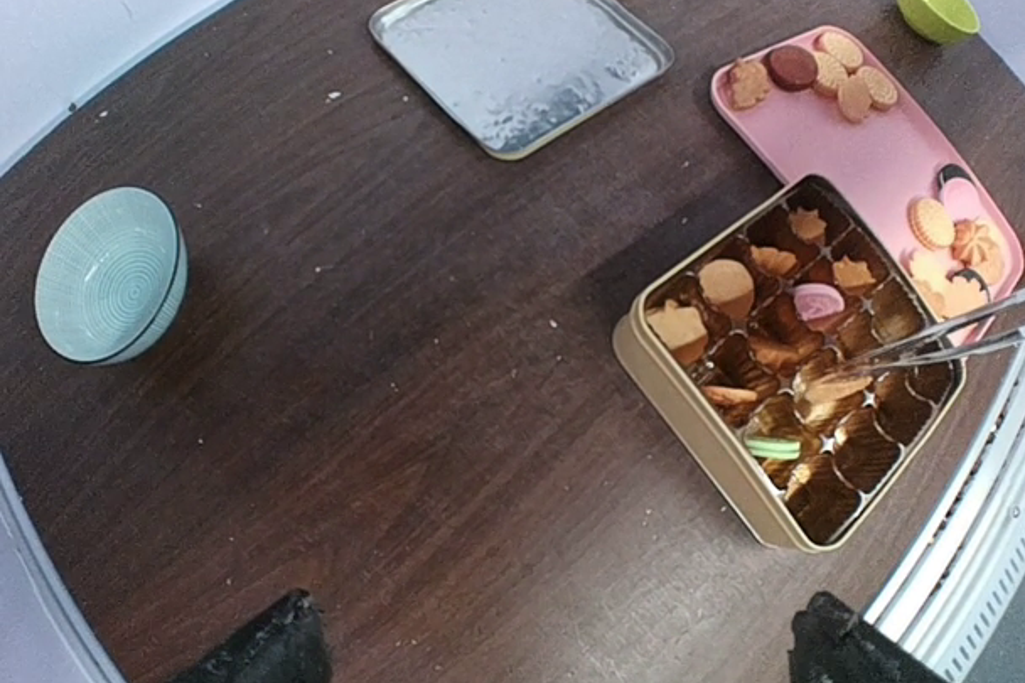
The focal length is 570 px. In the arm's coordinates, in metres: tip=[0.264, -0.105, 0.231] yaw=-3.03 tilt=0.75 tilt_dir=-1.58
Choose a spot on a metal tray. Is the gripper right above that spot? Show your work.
Metal tray: at (515, 43)
Spot straight below the gripper: (514, 555)
Offset right in the picture ≈ -0.012 m
Offset up in the picture ≈ 0.369 m
Picture right, in the arm's axes = (cos(yaw), sin(yaw)) = (cos(-3.03), sin(-3.03)) = (-0.994, -0.111)
Picture up, in the arm's axes = (-sin(yaw), cos(yaw)) = (0.111, -0.994)
Move = offset right * picture right + offset up * picture up = -0.012 * (-0.994, -0.111) + 0.369 * (0.111, -0.994) = (0.053, -0.365) m
Target = tip + move = (0.264, -0.105) + (0.053, -0.365) = (0.317, -0.470) m
Length of the move = sqrt(0.053^2 + (-0.365)^2) = 0.369 m
Lined up (within 0.02 m)? 0.369 >= 0.02, so no
